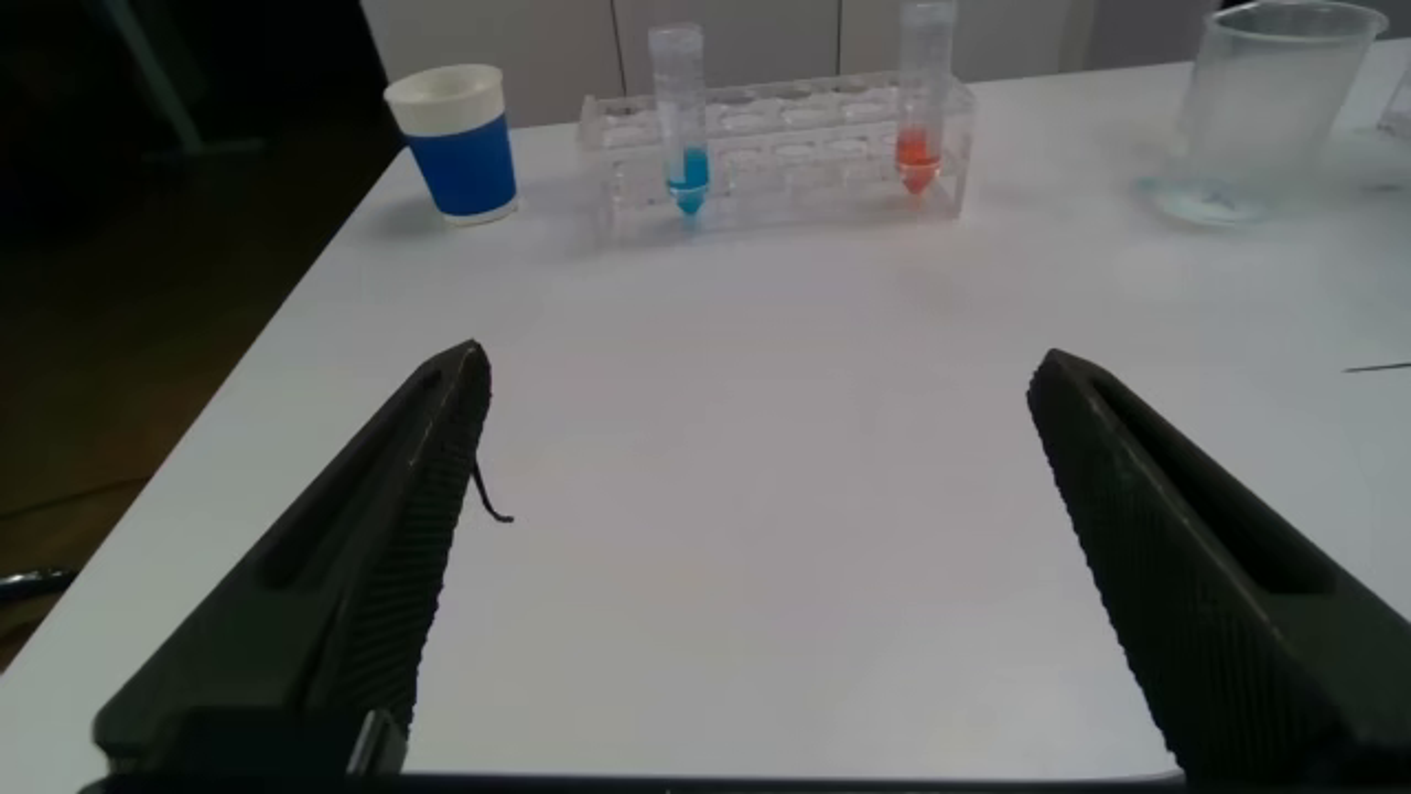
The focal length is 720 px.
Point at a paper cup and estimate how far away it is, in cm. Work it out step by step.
Location: (472, 188)
Opposite edges: (441, 69), (460, 223)
Apparent size = sqrt((460 - 441)**2 + (223 - 69)**2) = 155 px
Physical size ~ 10.5 cm
Depth = focal length * physical size / apparent size = 720 * 10.5 / 155 = 48.8 cm
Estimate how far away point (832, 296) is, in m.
0.400
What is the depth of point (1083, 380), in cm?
10.3
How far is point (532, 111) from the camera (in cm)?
127.2
